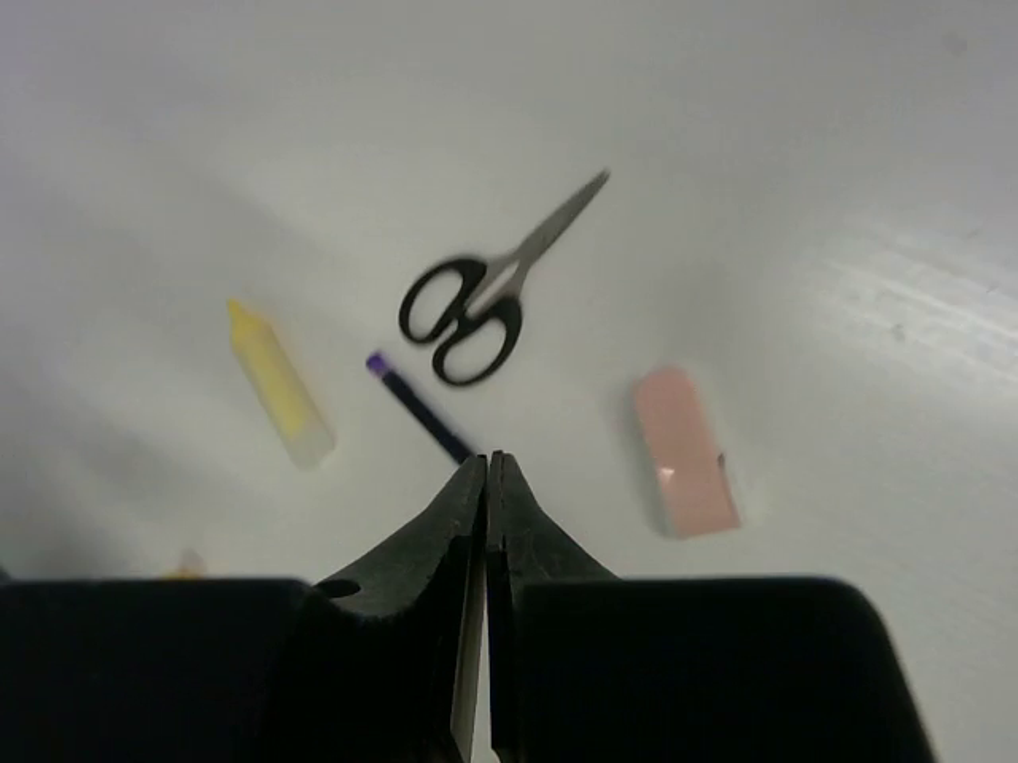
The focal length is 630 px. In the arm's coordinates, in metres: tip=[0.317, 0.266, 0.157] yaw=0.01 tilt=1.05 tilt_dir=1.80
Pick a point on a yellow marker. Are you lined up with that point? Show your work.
Yellow marker: pixel (280, 390)
Going straight down, the gripper lands at: (608, 468)
Gap right in the picture ≈ -0.163 m
Gap up in the picture ≈ 0.042 m
Picture right, in the arm's axes = (cos(yaw), sin(yaw)) = (cos(0.01), sin(0.01)) = (1.000, 0.010)
Picture up, in the arm's axes = (-sin(yaw), cos(yaw)) = (-0.010, 1.000)
Move = gap right · picture right + gap up · picture up = -0.163 · (1.000, 0.010) + 0.042 · (-0.010, 1.000) = (-0.163, 0.040) m
Goal = tip + move = (0.317, 0.266) + (-0.163, 0.040) = (0.154, 0.306) m
Length of the move = √((-0.163)² + 0.040²) = 0.168 m
Lined up (within 0.02 m)? 0.168 ≥ 0.02, so no
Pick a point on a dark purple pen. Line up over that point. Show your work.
Dark purple pen: pixel (454, 445)
Going straight down, the gripper lands at: (608, 468)
Gap right in the picture ≈ -0.070 m
Gap up in the picture ≈ 0.012 m
Picture right, in the arm's axes = (cos(yaw), sin(yaw)) = (cos(0.01), sin(0.01)) = (1.000, 0.010)
Picture up, in the arm's axes = (-sin(yaw), cos(yaw)) = (-0.010, 1.000)
Move = gap right · picture right + gap up · picture up = -0.070 · (1.000, 0.010) + 0.012 · (-0.010, 1.000) = (-0.070, 0.011) m
Goal = tip + move = (0.317, 0.266) + (-0.070, 0.011) = (0.247, 0.277) m
Length of the move = √((-0.070)² + 0.011²) = 0.071 m
Lined up before the move (within 0.02 m)? 0.071 ≥ 0.02, so no
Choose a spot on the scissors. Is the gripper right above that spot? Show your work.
Scissors: pixel (474, 271)
Going straight down, the gripper lands at: (608, 468)
Gap right in the picture ≈ -0.056 m
Gap up in the picture ≈ 0.090 m
Picture right, in the arm's axes = (cos(yaw), sin(yaw)) = (cos(0.01), sin(0.01)) = (1.000, 0.010)
Picture up, in the arm's axes = (-sin(yaw), cos(yaw)) = (-0.010, 1.000)
Move = gap right · picture right + gap up · picture up = -0.056 · (1.000, 0.010) + 0.090 · (-0.010, 1.000) = (-0.057, 0.089) m
Goal = tip + move = (0.317, 0.266) + (-0.057, 0.089) = (0.260, 0.355) m
Length of the move = √((-0.057)² + 0.089²) = 0.106 m
Lined up (within 0.02 m)? 0.106 ≥ 0.02, so no
